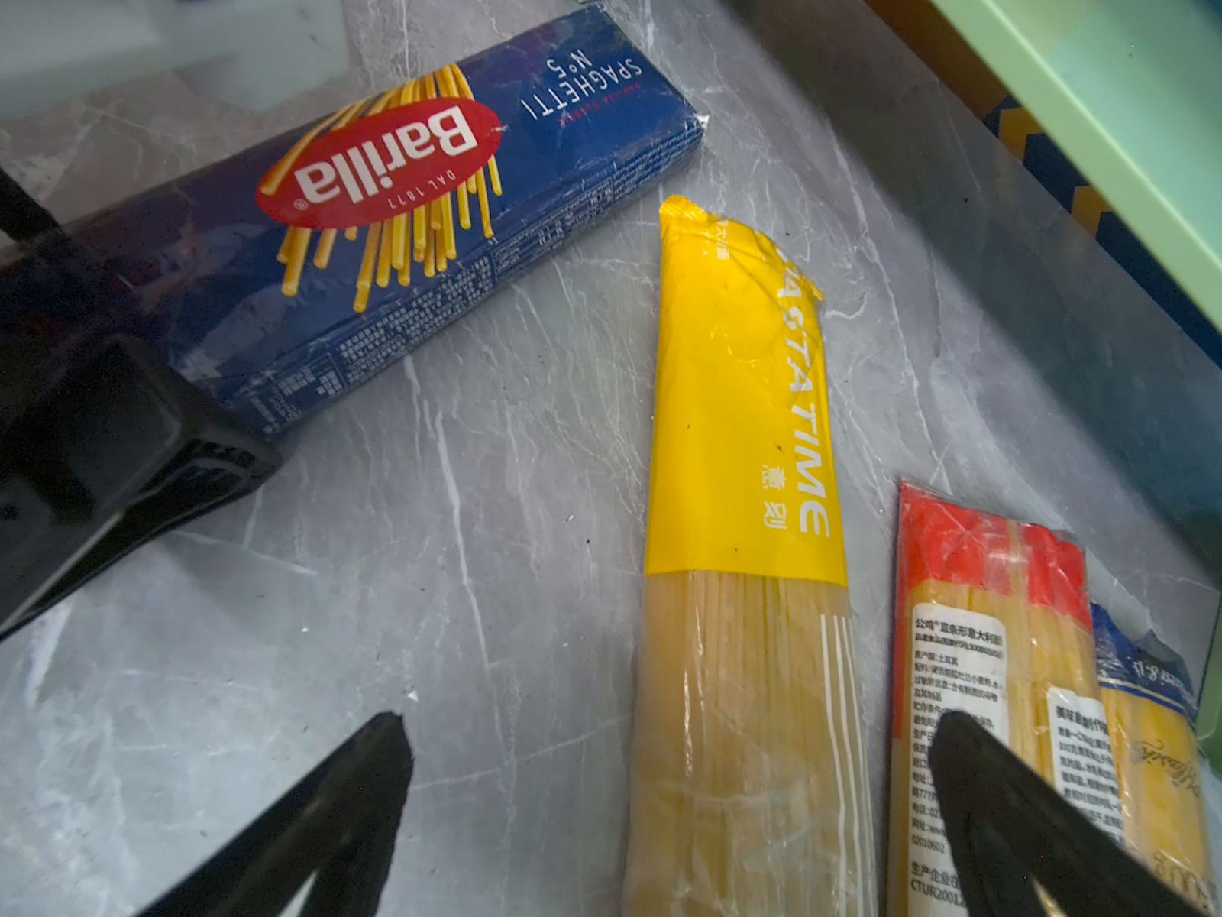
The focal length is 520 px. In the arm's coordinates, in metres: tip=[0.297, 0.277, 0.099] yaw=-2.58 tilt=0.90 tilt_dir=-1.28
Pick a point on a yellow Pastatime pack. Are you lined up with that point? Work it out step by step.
Yellow Pastatime pack: at (743, 482)
Going straight down, the gripper lands at: (585, 706)
Error right in the picture ~ 0.048 m
Error up in the picture ~ 0.068 m
Picture right, in the arm's axes = (cos(yaw), sin(yaw)) = (cos(-2.58), sin(-2.58)) = (-0.846, -0.533)
Picture up, in the arm's axes = (-sin(yaw), cos(yaw)) = (0.533, -0.846)
Move = error right * picture right + error up * picture up = 0.048 * (-0.846, -0.533) + 0.068 * (0.533, -0.846) = (-0.004, -0.083) m
New position = tip + move = (0.297, 0.277) + (-0.004, -0.083) = (0.293, 0.194) m
Length of the move = sqrt((-0.004)**2 + (-0.083)**2) = 0.083 m
Lined up (within 0.02 m)? 0.083 >= 0.02, so no
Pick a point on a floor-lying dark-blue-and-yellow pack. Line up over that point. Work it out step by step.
Floor-lying dark-blue-and-yellow pack: at (295, 262)
Going straight down, the gripper lands at: (585, 706)
Error right in the picture ~ -0.096 m
Error up in the picture ~ 0.110 m
Picture right, in the arm's axes = (cos(yaw), sin(yaw)) = (cos(-2.58), sin(-2.58)) = (-0.846, -0.533)
Picture up, in the arm's axes = (-sin(yaw), cos(yaw)) = (0.533, -0.846)
Move = error right * picture right + error up * picture up = -0.096 * (-0.846, -0.533) + 0.110 * (0.533, -0.846) = (0.140, -0.042) m
New position = tip + move = (0.297, 0.277) + (0.140, -0.042) = (0.437, 0.235) m
Length of the move = sqrt(0.140**2 + (-0.042)**2) = 0.146 m
Already lined up (within 0.02 m)? 0.146 >= 0.02, so no
